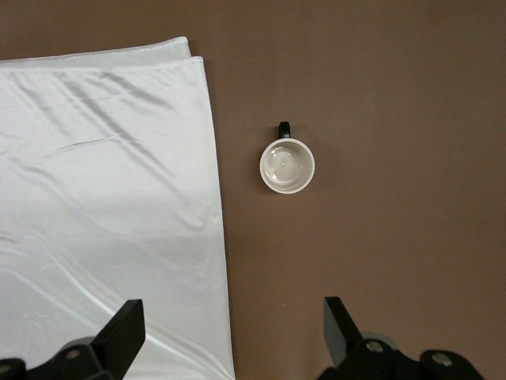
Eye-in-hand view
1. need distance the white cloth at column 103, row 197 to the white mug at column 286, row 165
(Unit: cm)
approx. 36.0 centimeters
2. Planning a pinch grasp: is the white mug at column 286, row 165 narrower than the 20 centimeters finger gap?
yes
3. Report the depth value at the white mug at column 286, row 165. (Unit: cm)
approx. 55.0 centimeters
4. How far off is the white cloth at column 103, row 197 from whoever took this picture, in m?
approx. 0.593 meters
